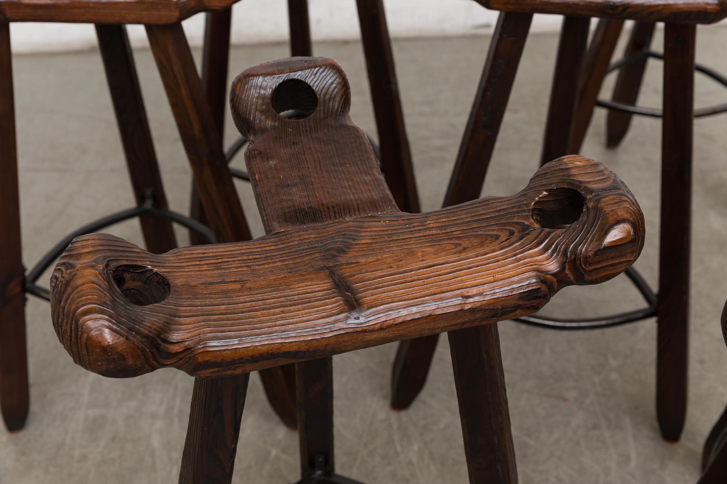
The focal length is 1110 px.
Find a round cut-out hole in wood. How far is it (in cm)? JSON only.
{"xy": [294, 99], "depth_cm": 114.6}
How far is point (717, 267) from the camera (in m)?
2.204
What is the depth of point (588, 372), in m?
1.933
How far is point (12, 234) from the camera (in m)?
1.567
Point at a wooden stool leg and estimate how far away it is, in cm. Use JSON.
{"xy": [674, 232], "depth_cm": 160.0}
